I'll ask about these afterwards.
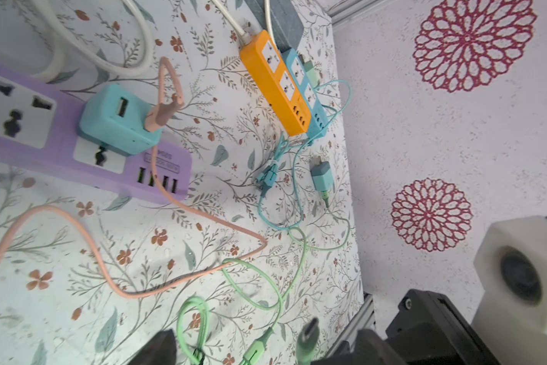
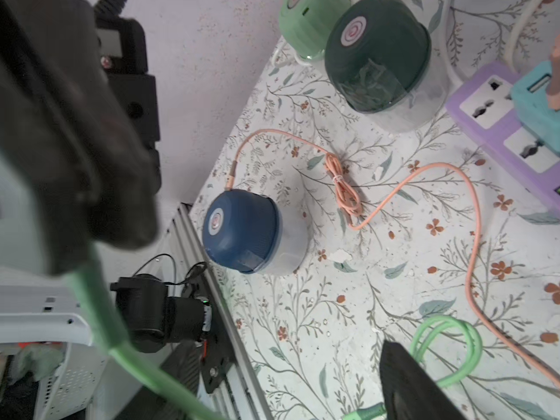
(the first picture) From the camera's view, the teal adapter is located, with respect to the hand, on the left.
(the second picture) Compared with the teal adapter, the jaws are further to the left in the image.
